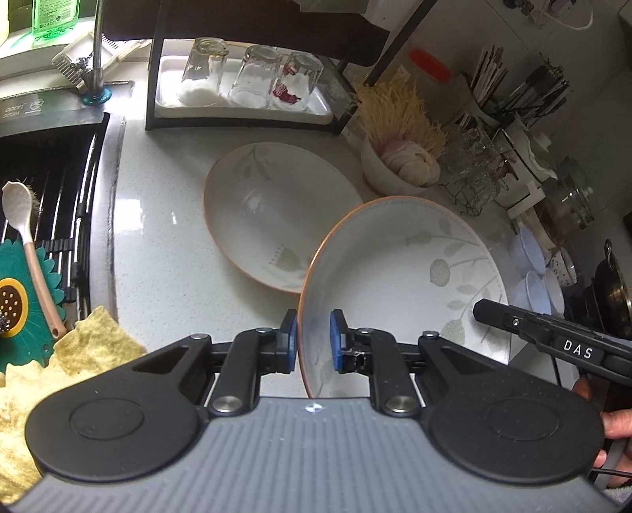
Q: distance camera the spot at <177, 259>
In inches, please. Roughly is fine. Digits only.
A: 10
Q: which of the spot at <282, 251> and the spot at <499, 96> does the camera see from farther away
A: spot at <499, 96>
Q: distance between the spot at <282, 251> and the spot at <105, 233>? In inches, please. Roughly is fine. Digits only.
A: 7
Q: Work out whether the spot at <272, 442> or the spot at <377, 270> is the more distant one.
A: spot at <377, 270>
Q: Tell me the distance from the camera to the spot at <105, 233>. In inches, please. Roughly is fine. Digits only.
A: 9
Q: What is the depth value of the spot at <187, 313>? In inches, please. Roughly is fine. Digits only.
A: 9
